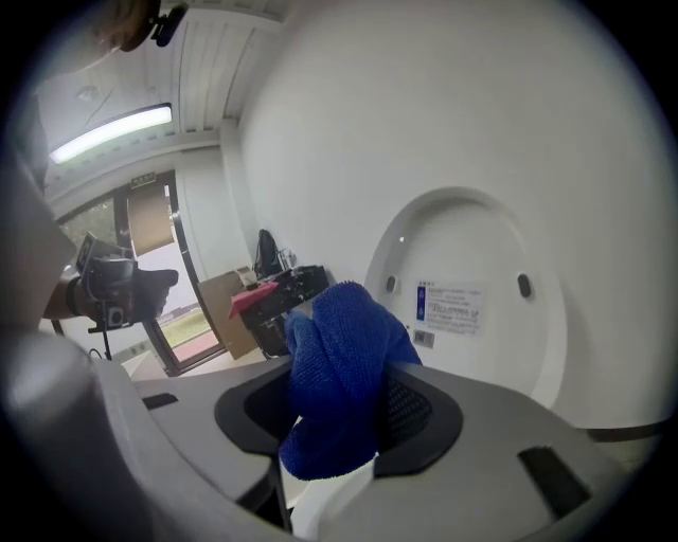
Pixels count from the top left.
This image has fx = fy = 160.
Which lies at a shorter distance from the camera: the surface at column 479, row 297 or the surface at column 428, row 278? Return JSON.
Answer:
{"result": "surface at column 479, row 297"}
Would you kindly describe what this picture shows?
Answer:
A wide-angle view from a gripper shows a bunched-up piece of fabric between its jaws, with a large white surface on the right and a room with a glass door and a lit ceiling lamp on the left.
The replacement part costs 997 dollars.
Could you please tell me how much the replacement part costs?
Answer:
997 dollars
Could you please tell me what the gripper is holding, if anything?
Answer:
The gripper is holding a blue cloth.
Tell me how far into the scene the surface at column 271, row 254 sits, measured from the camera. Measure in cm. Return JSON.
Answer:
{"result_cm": 130.1}
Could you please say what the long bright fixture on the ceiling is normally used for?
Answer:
It is normally used to light up the room.
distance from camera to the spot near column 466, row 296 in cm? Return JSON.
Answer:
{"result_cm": 24.1}
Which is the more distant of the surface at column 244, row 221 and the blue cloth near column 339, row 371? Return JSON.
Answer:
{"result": "surface at column 244, row 221"}
